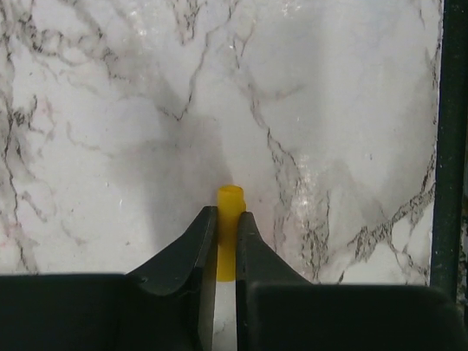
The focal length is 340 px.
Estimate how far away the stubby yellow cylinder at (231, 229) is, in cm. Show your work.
Actual span: about 4.2 cm
Edges: (230, 281), (232, 185)
Span in pixels = sqrt((232 - 230)^2 + (281 - 185)^2) = 96 px
Depth = focal length * actual span / span in pixels = 340 * 4.2 / 96 = 14.9 cm
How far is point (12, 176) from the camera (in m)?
0.146
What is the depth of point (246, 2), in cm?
14.1
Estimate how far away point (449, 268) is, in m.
0.181
